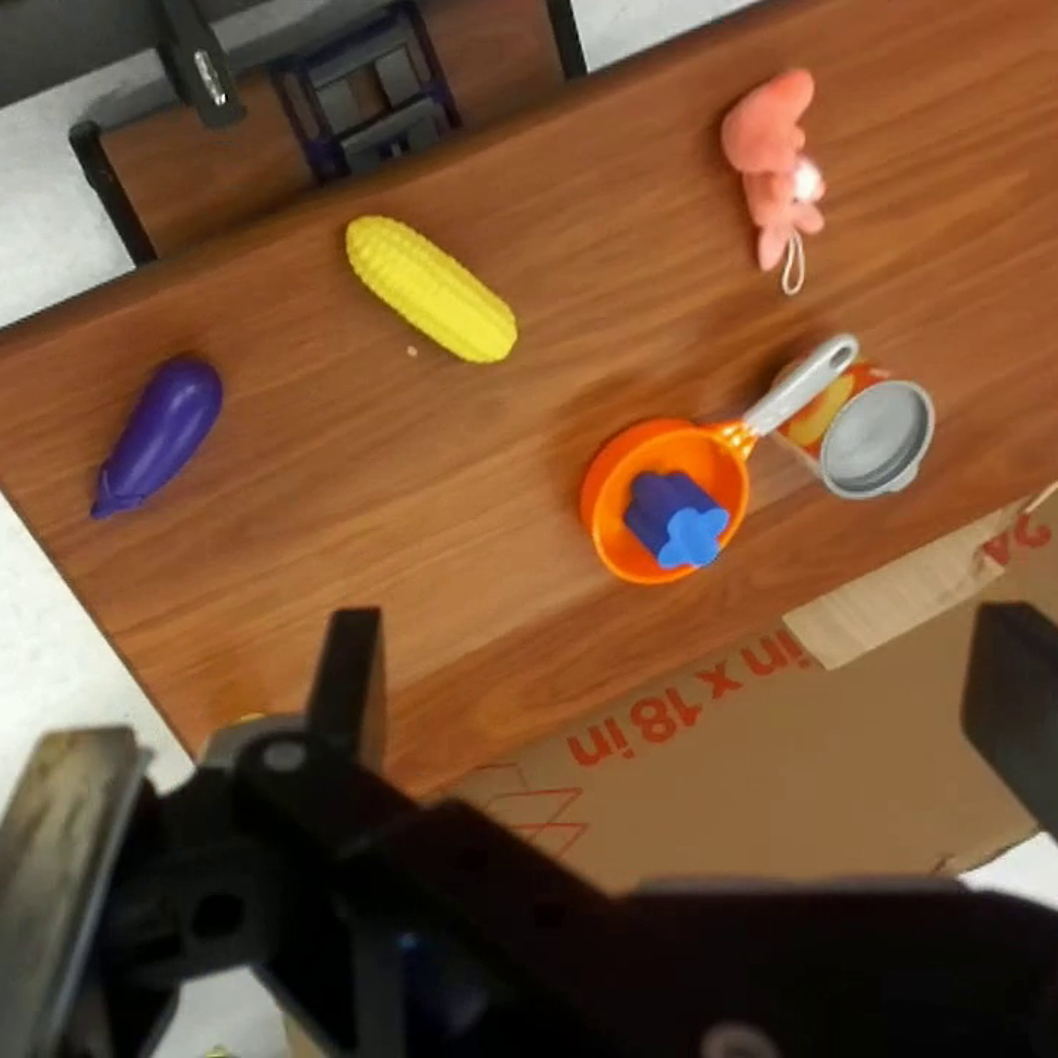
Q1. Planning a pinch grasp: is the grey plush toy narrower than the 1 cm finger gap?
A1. Not in this picture.

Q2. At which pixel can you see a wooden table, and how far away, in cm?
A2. x=431, y=500, 54.5 cm

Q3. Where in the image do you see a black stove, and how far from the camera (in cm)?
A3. Black stove not found.

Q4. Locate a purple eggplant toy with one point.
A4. x=163, y=434

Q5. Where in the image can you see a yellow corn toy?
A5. x=431, y=290

